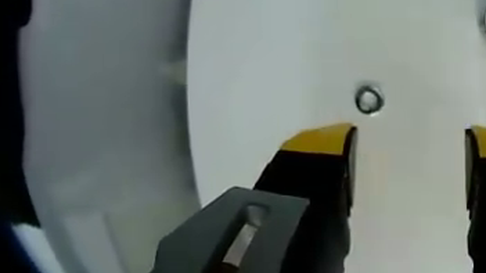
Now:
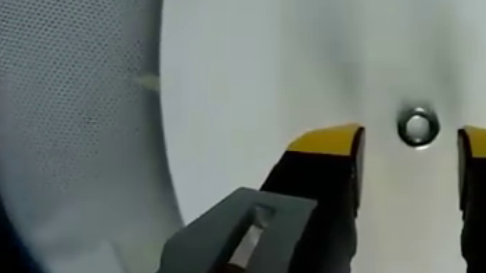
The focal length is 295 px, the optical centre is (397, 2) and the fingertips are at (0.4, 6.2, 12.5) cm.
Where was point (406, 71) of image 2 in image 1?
[361, 67]
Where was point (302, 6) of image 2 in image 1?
[293, 15]
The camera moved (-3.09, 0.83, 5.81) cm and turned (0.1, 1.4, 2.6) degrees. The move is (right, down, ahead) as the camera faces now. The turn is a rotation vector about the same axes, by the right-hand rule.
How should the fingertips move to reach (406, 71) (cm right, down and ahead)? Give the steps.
Match in image 1: (361, 67)
Lens distortion: small
Corrected for the turn = (361, 67) rotated by (-0.1, -1.4, -2.6) degrees = (357, 69)
Parallax in x = 357 - 406 = -49 px
Pixels from centre = 357 - 397 = -40 px
Depth = (focal length · move right - pixels from centre · move ahead) / parallax = (295 · (-3.09) - (-40) · 5.81) / (-49) = (-911.55 - (-232.4)) / (-49) = -679.15 / (-49) = 13.9 cm
Right of the camera = (x - centre x) · depth / focal length = (406 - 397) · 13.9 / 295 = 0.4 cm
Down from the camera = (y - centre y) · depth / focal length = (71 - 2) · 13.9 / 295 = 3.3 cm
Offset = (right, down, depth) - fingertips = (0.4, 3.3, 13.9) - (0.4, 6.2, 12.5) = (0.0, -2.9, 1.4) cm
Between the fingers? no
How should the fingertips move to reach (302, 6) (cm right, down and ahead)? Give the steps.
Match in image 1: (293, 15)
Lens distortion: too large to triangulate
Estimated depth ≈ 14.5 cm
Right of the camera = (x - centre x) · depth / focal length = (302 - 397) · 14.5 / 295 = -4.7 cm
Down from the camera = (y - centre y) · depth / focal length = (6 - 2) · 14.5 / 295 = 0.2 cm
Offset = (right, down, depth) - fingertips = (-4.7, 0.2, 14.5) - (0.4, 6.2, 12.5) = (-5.1, -6.0, 2.0) cm
Between the fingers? no
